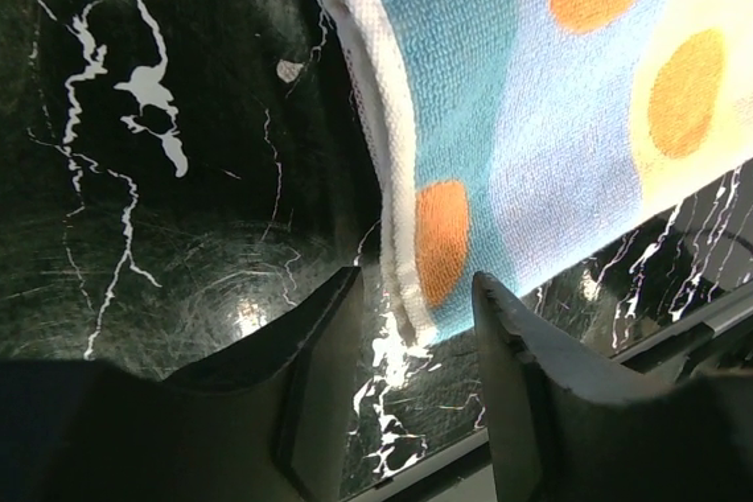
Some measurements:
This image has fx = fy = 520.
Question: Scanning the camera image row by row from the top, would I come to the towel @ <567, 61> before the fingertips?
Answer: Yes.

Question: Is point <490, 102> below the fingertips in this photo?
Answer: No.

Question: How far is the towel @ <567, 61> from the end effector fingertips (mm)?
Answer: Approx. 74 millimetres.

